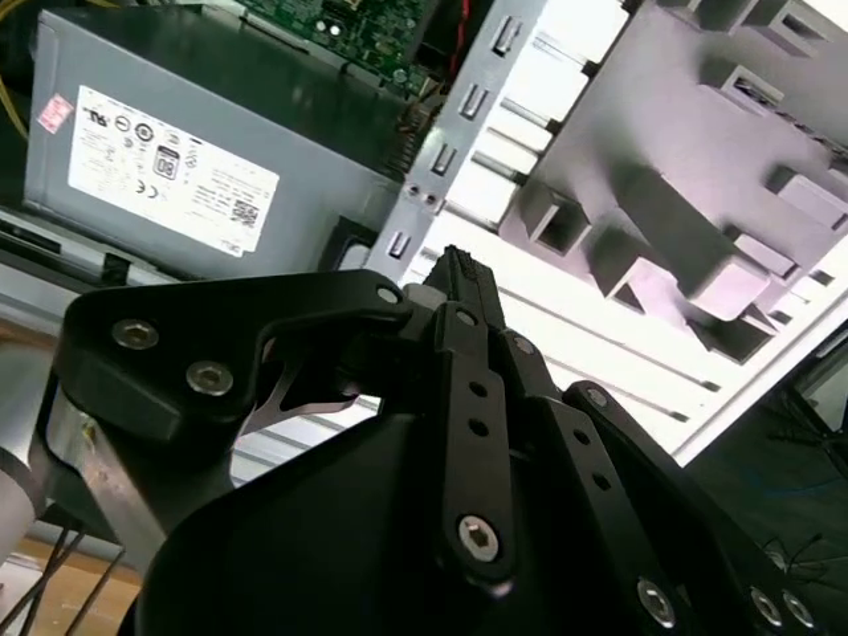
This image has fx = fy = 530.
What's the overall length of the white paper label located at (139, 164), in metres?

0.078 metres

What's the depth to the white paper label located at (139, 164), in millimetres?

206 millimetres

